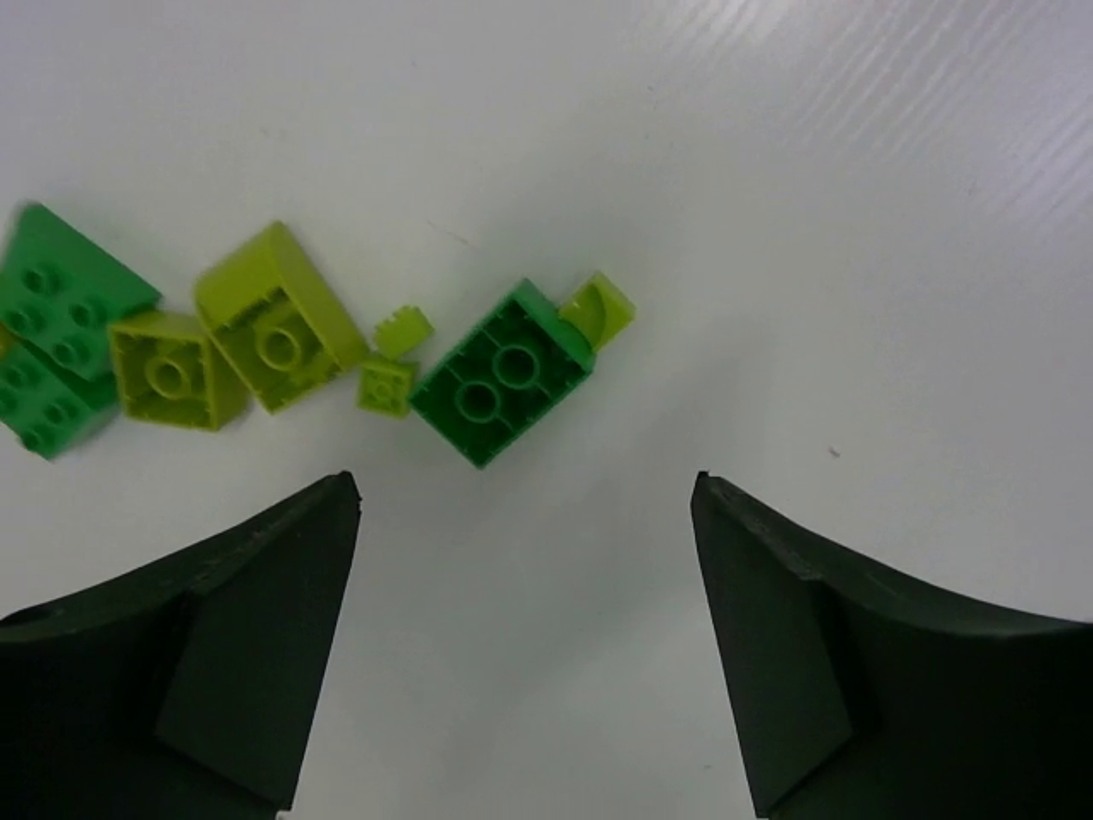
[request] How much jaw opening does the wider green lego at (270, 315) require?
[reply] About 1.4 in.
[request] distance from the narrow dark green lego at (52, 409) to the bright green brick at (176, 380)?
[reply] About 1.8 in.
